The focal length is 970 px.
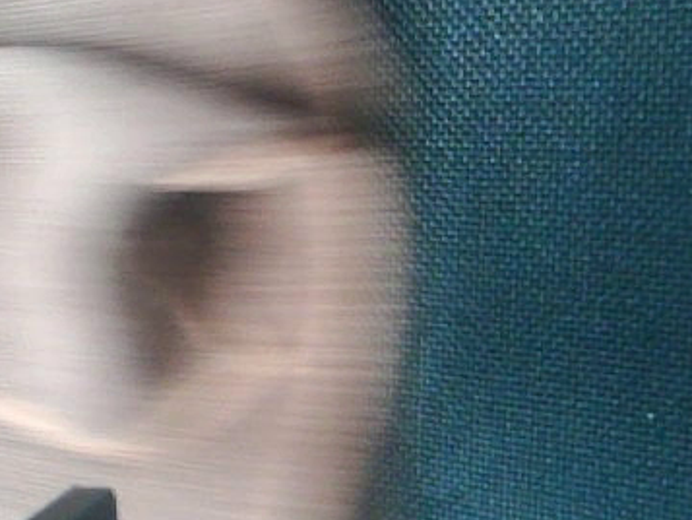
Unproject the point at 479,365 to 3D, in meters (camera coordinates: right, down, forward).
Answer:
(0.023, 0.018, 0.164)

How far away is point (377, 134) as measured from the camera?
0.167 meters

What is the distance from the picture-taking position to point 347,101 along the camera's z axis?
16.8 centimetres

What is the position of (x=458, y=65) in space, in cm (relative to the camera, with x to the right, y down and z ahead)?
(1.8, -3.2, 15.9)

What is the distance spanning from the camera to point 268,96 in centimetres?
17.1

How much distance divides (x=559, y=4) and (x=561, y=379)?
0.195 feet

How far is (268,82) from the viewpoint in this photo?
171mm

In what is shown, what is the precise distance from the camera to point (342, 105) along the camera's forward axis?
16.9cm

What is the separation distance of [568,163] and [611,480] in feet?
0.170

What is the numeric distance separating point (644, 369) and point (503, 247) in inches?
1.19

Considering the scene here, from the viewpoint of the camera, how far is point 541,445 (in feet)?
0.525

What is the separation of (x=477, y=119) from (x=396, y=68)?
0.055ft

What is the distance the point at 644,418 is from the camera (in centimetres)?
15.1

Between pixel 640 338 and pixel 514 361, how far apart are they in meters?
0.022

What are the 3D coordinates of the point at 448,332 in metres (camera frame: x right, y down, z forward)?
(0.018, 0.013, 0.166)

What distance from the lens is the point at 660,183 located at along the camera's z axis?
0.478 ft

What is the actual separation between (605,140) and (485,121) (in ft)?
0.066

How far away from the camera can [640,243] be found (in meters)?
0.148
